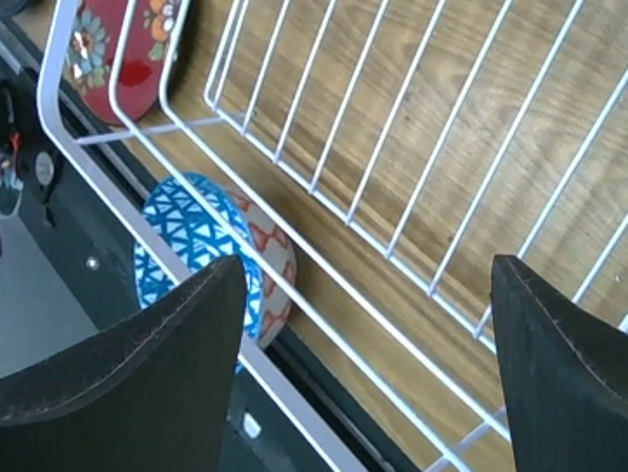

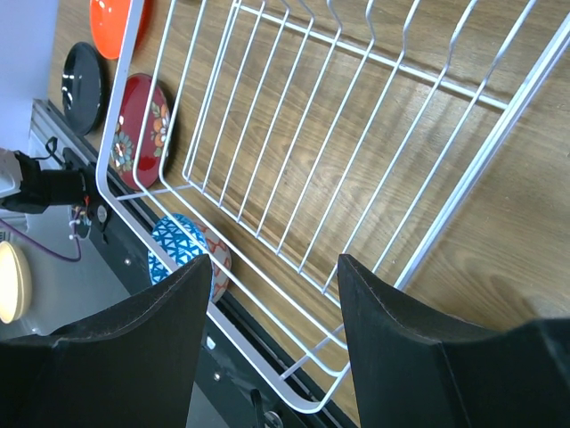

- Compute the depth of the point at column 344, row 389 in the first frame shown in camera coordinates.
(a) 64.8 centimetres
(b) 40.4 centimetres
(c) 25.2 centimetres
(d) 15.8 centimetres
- b
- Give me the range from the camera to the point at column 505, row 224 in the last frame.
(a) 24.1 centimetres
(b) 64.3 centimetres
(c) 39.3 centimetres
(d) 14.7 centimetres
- a
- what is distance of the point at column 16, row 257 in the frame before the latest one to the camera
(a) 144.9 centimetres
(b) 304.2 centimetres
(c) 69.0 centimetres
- c
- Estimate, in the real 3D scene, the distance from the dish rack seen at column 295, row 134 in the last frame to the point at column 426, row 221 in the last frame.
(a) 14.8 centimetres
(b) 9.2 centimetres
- a
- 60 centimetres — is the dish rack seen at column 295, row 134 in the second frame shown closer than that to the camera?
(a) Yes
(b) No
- a
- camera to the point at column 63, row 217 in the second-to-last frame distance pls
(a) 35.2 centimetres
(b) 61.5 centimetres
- b
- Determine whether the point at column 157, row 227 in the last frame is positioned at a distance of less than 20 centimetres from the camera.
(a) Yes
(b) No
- b
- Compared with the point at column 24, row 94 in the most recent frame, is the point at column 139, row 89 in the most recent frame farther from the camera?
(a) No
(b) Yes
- a
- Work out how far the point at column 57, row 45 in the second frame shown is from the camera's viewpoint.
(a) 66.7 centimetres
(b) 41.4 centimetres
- a
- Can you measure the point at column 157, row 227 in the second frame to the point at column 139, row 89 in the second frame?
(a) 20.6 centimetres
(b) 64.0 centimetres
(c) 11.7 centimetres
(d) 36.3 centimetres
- a
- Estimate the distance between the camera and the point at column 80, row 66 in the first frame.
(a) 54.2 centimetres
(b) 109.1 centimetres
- a
